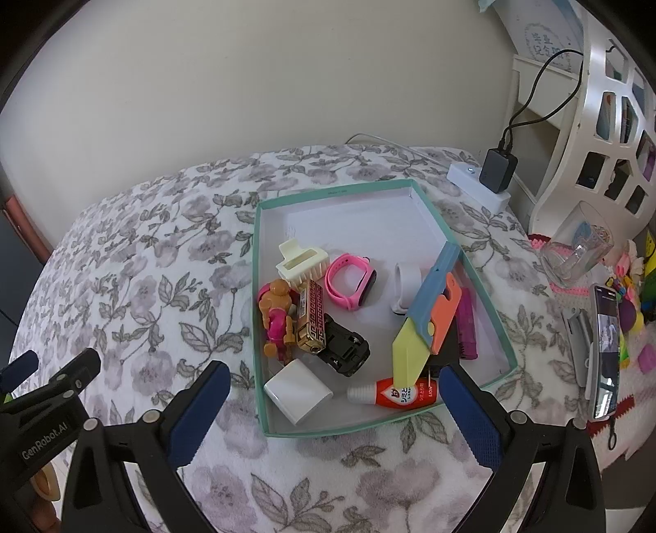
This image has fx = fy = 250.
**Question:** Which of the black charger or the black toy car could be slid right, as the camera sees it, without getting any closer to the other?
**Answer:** the black charger

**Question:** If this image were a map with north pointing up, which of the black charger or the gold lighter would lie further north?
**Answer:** the black charger

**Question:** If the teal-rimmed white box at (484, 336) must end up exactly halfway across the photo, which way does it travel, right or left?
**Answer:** left

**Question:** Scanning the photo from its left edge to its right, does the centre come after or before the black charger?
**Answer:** before

